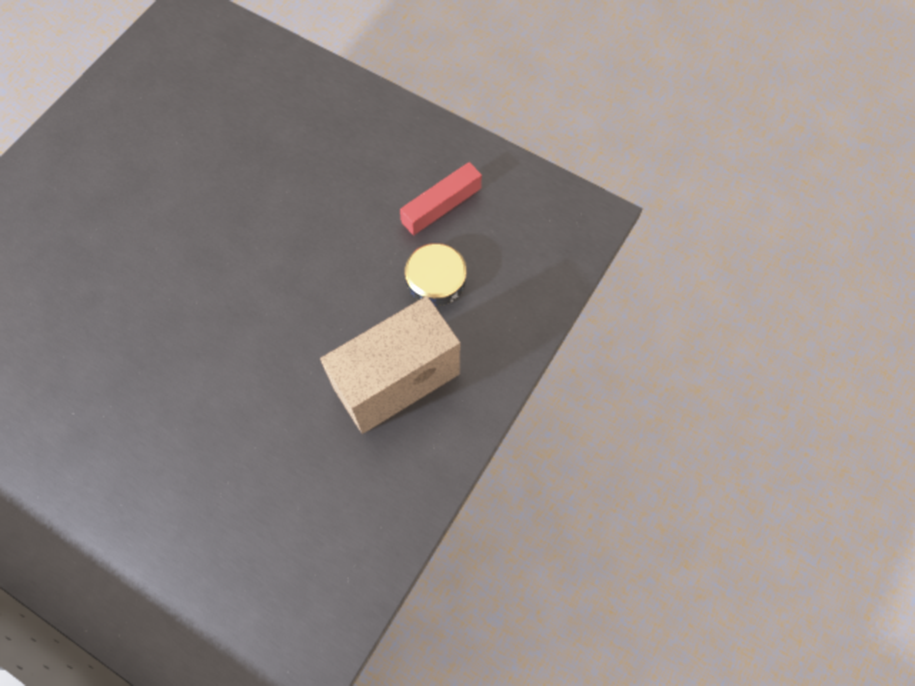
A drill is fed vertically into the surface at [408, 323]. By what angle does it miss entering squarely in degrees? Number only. 0
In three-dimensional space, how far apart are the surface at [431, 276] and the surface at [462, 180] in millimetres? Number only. 161
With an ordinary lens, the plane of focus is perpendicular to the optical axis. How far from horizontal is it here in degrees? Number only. 22
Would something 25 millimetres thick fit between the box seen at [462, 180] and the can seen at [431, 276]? yes
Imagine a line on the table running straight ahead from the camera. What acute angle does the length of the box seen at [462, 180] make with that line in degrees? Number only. 51
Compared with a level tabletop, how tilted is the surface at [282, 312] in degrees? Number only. 0
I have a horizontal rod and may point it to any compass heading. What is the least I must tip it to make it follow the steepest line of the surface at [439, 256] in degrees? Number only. 0
